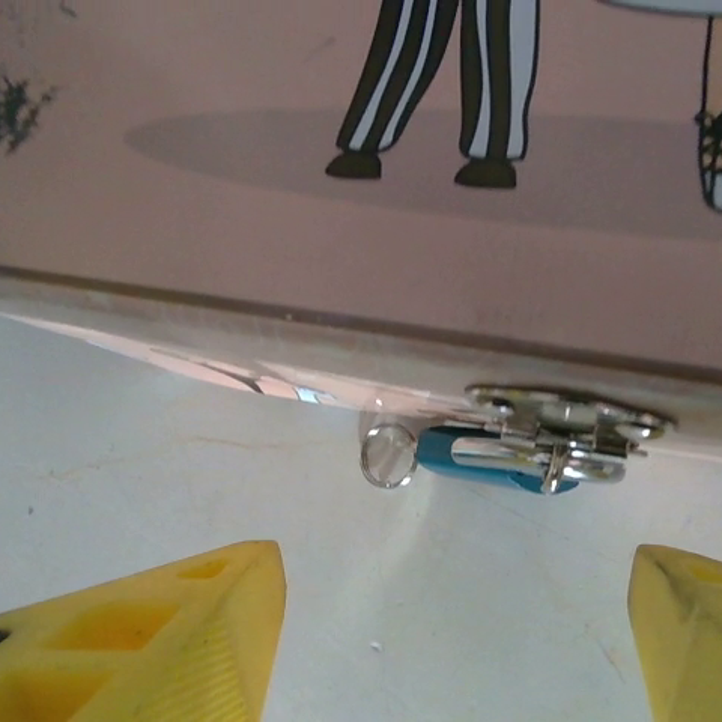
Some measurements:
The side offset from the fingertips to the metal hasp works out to 0.5 in to the right.
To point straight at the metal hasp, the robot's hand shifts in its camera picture up.
